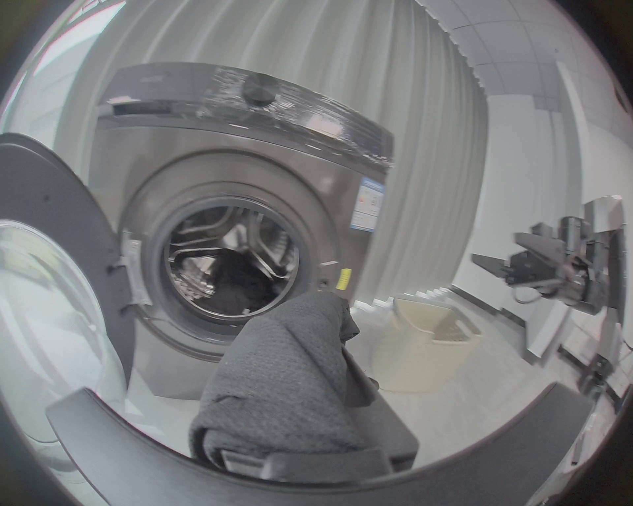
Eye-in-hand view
[INFO] the spot at (369,279)/the spot at (405,349) closer to camera: the spot at (405,349)
[INFO] how much farther the spot at (260,277) is than the spot at (318,118): 32.6 centimeters
[INFO] camera depth of the spot at (207,257): 53.4 centimeters
